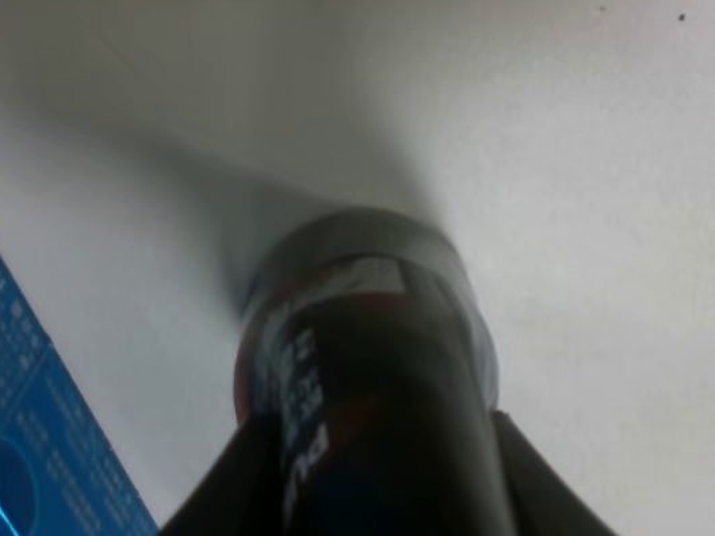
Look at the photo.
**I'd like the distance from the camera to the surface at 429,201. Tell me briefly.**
The surface at 429,201 has a depth from the camera of 16.0 cm.

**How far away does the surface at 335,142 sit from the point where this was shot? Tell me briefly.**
The distance between the lens and the surface at 335,142 is 15.5 cm.

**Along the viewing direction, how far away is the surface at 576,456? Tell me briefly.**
The camera is separated from the surface at 576,456 by 18.7 cm.

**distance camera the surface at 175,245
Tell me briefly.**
The depth of the surface at 175,245 is 16.2 cm.

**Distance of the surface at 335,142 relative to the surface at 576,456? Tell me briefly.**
Taking depth into account, the surface at 576,456 and the surface at 335,142 are 9.2 cm apart.

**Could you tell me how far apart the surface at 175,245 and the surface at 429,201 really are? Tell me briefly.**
The distance of the surface at 175,245 from the surface at 429,201 is about 5.1 cm.

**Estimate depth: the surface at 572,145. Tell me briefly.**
The surface at 572,145 sits 15.7 cm from the camera.

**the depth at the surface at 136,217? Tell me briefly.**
In camera coordinates, the surface at 136,217 has a depth of 15.9 cm.

